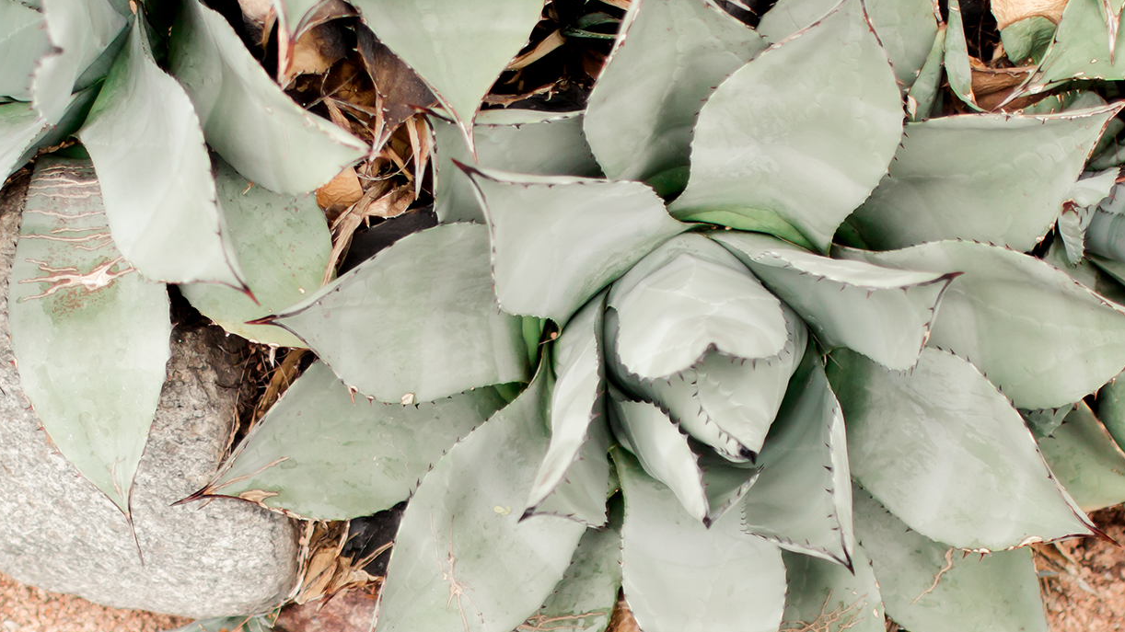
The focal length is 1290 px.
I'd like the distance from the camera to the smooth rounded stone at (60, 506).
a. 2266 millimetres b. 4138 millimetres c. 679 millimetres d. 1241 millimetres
c
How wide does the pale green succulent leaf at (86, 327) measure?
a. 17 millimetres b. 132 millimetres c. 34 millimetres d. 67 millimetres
d
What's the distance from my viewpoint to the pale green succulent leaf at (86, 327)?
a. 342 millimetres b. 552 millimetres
b
